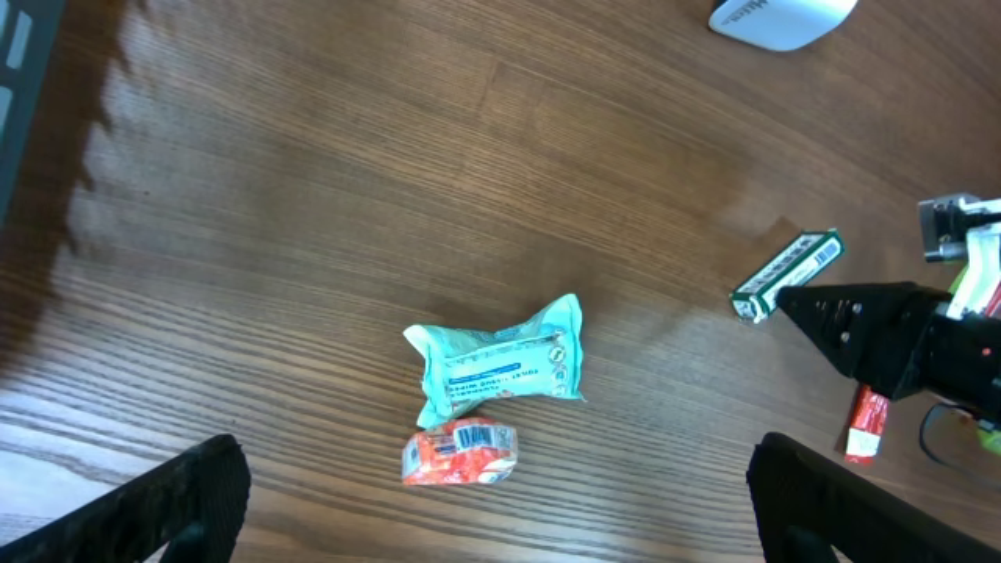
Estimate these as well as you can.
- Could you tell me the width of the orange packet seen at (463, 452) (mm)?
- 40 millimetres.
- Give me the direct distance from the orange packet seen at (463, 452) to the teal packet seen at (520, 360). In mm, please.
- 70 millimetres.
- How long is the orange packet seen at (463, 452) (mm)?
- 74 millimetres.
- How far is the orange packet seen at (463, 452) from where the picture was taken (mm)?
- 330 millimetres.
